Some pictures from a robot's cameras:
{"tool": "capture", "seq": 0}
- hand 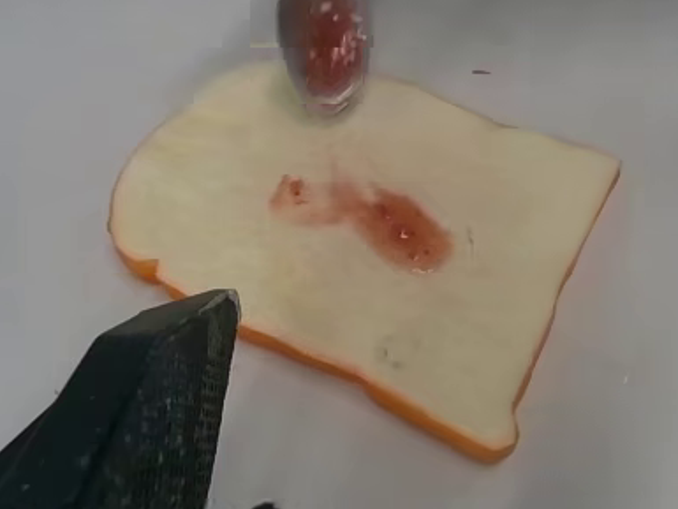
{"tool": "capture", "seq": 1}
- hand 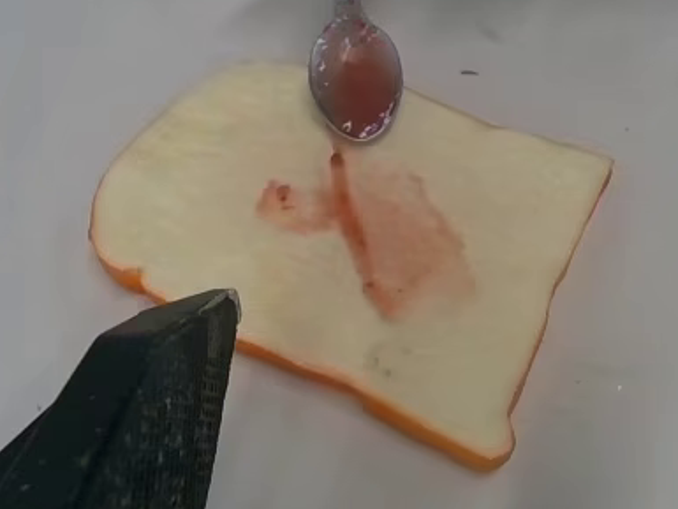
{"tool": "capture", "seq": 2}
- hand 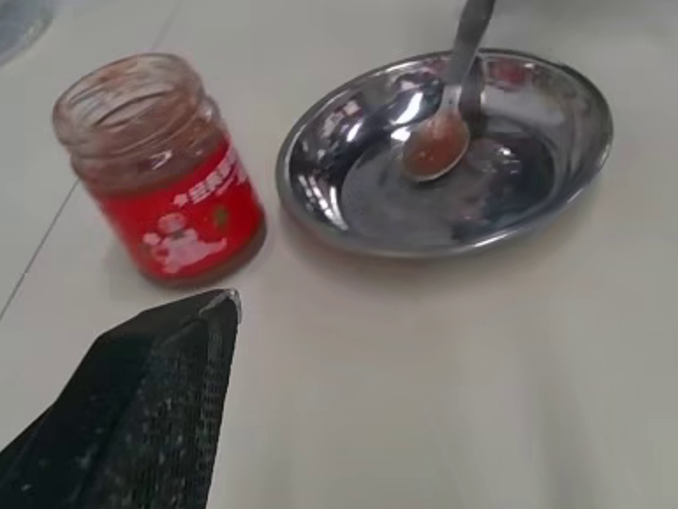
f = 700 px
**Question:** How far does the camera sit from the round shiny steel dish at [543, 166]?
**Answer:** 284mm.

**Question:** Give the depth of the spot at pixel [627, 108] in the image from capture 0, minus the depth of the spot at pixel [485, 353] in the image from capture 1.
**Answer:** 76mm.

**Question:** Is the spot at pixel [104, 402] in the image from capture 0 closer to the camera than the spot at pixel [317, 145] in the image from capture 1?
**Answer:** Yes.

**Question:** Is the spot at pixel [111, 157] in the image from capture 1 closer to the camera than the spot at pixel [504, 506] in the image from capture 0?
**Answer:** No.

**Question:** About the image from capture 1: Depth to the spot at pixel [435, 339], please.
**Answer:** 176mm.

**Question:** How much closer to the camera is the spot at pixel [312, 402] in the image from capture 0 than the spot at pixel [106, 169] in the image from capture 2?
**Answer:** 70mm.

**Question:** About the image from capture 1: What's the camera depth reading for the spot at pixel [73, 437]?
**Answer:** 66mm.

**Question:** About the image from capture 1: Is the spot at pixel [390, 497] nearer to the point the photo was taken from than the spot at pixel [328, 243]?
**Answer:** Yes.

